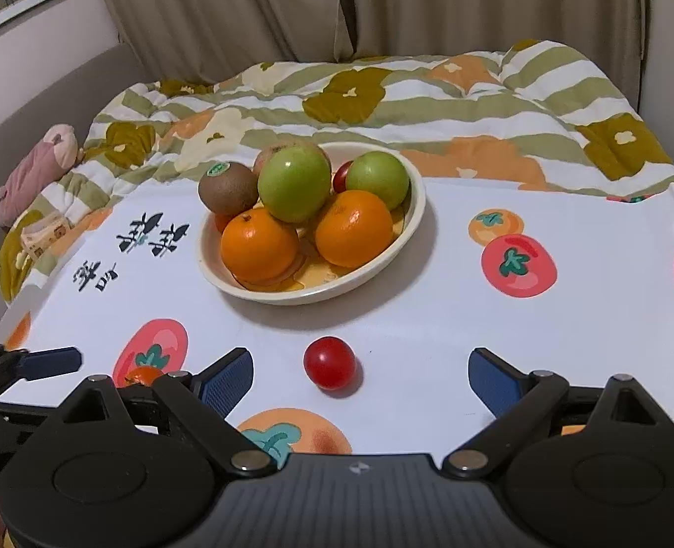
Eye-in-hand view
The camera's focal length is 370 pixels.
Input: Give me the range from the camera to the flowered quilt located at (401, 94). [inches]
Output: Estimated at 31.0 inches.
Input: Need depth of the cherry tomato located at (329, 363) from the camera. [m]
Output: 0.215 metres.
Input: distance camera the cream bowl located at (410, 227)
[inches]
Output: Its depth is about 10.1 inches.
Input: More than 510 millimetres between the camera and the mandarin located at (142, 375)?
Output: nope
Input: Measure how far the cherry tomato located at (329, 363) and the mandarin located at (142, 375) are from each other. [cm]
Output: roughly 13.6 centimetres
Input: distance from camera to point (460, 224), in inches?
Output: Roughly 11.7 inches.
